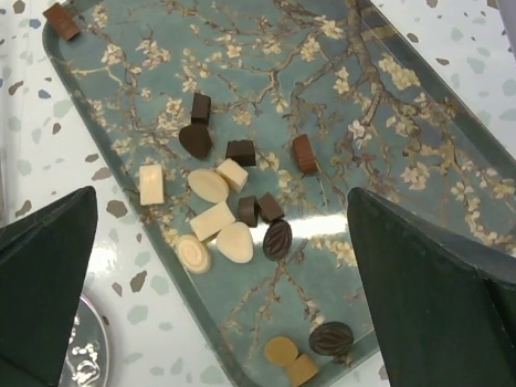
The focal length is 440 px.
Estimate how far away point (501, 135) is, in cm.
40.8
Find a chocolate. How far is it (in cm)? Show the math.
Position in the image: (242, 150)
Edges: (227, 153), (254, 153)
Size in the image = 254 - 227 = 27 px
Real size ≈ 2.4 cm
Distance = focal length × real size / size in the image = 440 × 2.4 / 27 = 39.1 cm
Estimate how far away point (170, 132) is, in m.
0.425
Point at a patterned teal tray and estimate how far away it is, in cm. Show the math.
Position in the image: (291, 61)
Edges: (146, 231), (407, 43)
Size in the image = √((407 - 146)² + (231 - 43)²) = 322 px
Real size ≈ 31.0 cm
Distance = focal length × real size / size in the image = 440 × 31.0 / 322 = 42.4 cm
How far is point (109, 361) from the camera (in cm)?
36.9
